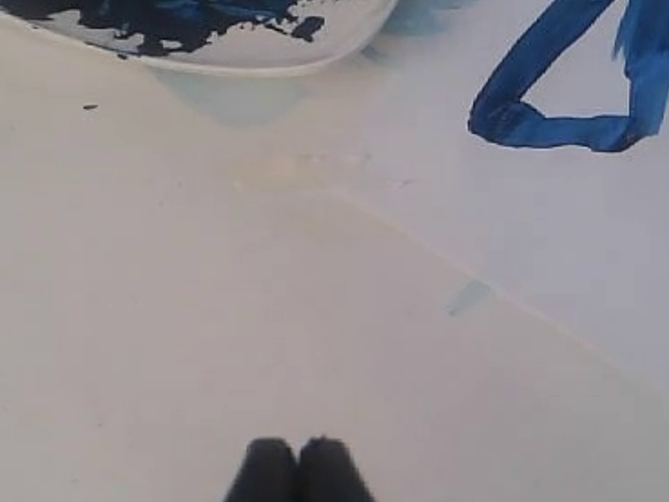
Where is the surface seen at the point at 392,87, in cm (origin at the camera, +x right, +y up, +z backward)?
(2.8, 7.8, -43.3)

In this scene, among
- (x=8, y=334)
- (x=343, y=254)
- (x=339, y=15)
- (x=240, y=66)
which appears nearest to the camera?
(x=8, y=334)

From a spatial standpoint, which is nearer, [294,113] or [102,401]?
[102,401]

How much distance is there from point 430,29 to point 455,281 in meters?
0.15

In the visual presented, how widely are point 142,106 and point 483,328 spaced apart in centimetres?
19.4

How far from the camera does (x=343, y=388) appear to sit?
1.107 ft

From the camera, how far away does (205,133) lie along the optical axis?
0.41 m

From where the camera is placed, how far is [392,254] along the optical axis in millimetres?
374

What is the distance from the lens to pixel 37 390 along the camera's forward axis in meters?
0.34

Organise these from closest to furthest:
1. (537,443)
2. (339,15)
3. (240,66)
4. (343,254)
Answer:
(537,443) < (343,254) < (240,66) < (339,15)

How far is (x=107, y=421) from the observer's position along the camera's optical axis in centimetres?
32.9

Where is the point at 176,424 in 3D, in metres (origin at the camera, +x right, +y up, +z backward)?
(-0.059, -0.065, -0.329)

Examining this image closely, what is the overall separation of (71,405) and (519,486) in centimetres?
16.6

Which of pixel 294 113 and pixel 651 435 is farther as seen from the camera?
pixel 294 113

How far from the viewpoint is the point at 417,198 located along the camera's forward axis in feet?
1.29

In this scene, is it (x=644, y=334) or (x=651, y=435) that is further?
(x=644, y=334)

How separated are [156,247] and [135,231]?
0.044ft

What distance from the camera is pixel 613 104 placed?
427 millimetres

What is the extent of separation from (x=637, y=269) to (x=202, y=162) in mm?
192

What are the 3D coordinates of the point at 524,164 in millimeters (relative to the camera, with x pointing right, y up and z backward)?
(84, 39, -405)

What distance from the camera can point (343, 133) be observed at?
1.364 feet

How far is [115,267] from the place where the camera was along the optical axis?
370 mm

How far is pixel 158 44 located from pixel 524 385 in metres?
0.24
